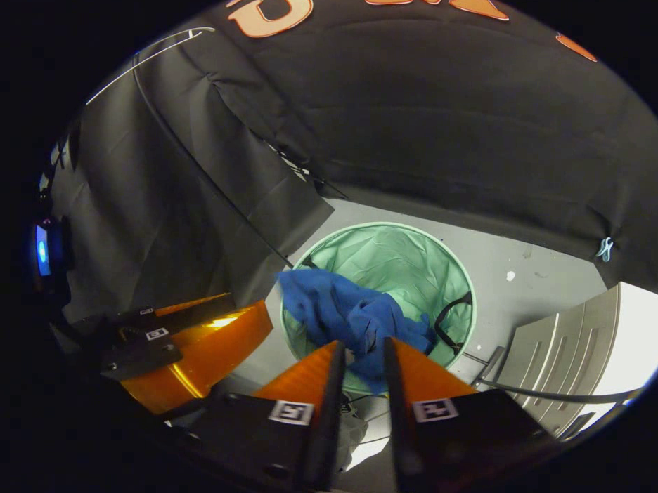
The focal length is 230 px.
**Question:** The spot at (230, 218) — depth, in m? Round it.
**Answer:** Roughly 0.83 m

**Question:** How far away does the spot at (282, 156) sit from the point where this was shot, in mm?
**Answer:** Roughly 912 mm

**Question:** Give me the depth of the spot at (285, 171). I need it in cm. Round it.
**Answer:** Roughly 88 cm

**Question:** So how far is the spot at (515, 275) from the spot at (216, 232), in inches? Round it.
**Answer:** Roughly 47 in

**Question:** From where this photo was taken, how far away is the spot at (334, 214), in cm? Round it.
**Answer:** Roughly 102 cm

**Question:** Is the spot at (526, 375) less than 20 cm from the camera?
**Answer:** No

